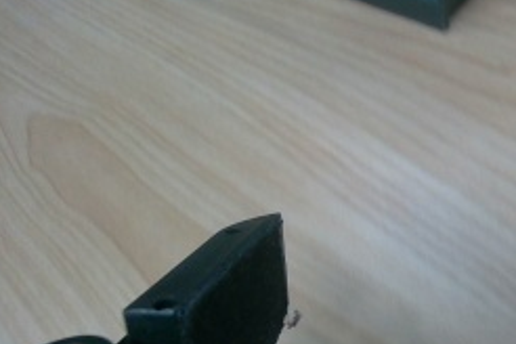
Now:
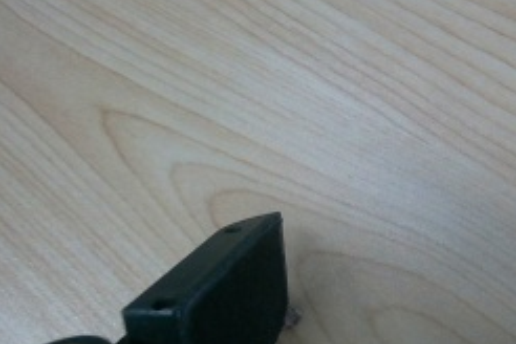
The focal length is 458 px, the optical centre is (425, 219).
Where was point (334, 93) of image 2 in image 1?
[428, 268]
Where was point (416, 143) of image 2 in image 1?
[515, 332]
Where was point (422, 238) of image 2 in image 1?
out of view
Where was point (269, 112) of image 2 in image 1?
[363, 288]
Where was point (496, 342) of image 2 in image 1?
out of view
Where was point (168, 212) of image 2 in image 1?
out of view
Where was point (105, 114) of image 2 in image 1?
hidden
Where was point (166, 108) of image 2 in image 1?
hidden
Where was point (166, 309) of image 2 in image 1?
on the gripper
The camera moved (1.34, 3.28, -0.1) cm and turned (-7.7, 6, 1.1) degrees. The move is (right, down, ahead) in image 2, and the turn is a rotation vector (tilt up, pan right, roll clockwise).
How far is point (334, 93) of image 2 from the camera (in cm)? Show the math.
Same point in image 1: (428, 268)
Lens distortion: small
With the camera's turn undone = (428, 268) rotated by (7.7, -6, -1.1) degrees = (380, 207)
Disparity in y = 207 − 93 = 114 px
Pixels from centre = 207 − 219 = -12 px
Depth = (focal length × move down − pixels from centre × move ahead) ÷ disparity = (458 × 3.28 − (-12) × (-0.1)) ÷ 114 = (1502.24 − 1.2) ÷ 114 = 1501.04 ÷ 114 = 13.2 cm
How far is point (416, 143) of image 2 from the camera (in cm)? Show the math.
Same point in image 1: (515, 332)
Lens distortion: small
With the camera's turn undone = (515, 332) rotated by (7.7, -6, -1.1) degrees = (466, 266)
Disparity in y = 266 − 143 = 123 px
Pixels from centre = 266 − 219 = 47 px
Depth = (focal length × move down − pixels from centre × move ahead) ÷ disparity = (458 × 3.28 − 47 × (-0.1)) ÷ 123 = (1502.24 − (-4.7)) ÷ 123 = 1506.94 ÷ 123 = 12.3 cm
